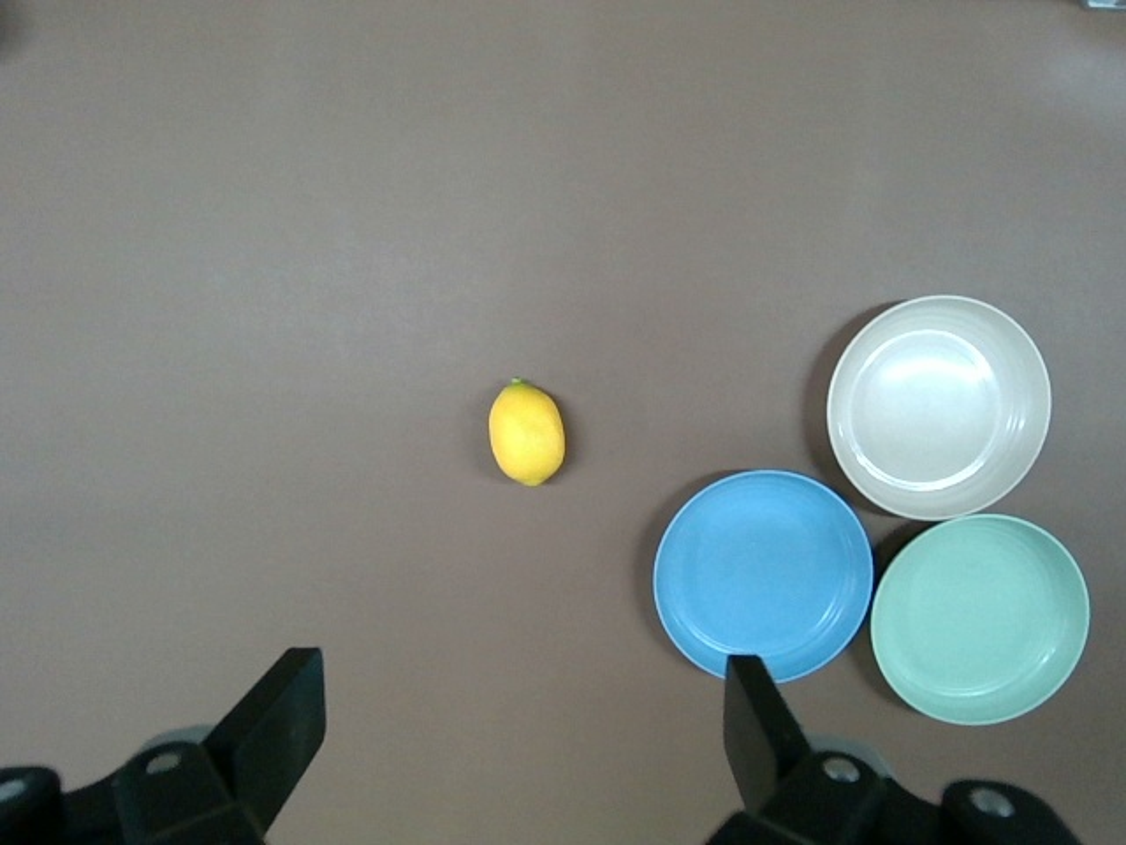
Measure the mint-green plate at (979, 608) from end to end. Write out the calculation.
Actual span: about 19.6 cm
Edge pixels: (871, 619), (1088, 619)
Span in pixels = 1088 - 871 = 217 px
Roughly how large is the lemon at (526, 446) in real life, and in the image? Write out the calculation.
Actual span: about 8.6 cm
Edge pixels: (526, 382), (526, 484)
Span in pixels = 484 - 382 = 102 px
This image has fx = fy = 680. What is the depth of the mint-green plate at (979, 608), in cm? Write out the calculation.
Distance from the camera = focal length * actual span / span in pixels = 680 * 19.6 / 217 = 61.4 cm
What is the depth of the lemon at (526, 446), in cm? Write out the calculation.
Distance from the camera = focal length * actual span / span in pixels = 680 * 8.6 / 102 = 57.3 cm
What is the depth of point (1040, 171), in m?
0.599
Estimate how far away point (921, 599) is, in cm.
62.6
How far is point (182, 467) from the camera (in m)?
0.628
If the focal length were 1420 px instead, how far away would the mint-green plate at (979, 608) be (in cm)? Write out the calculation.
Distance from the camera = focal length * actual span / span in pixels = 1420 * 19.6 / 217 = 128.3 cm
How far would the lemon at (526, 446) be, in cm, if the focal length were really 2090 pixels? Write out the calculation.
Distance from the camera = focal length * actual span / span in pixels = 2090 * 8.6 / 102 = 176.2 cm
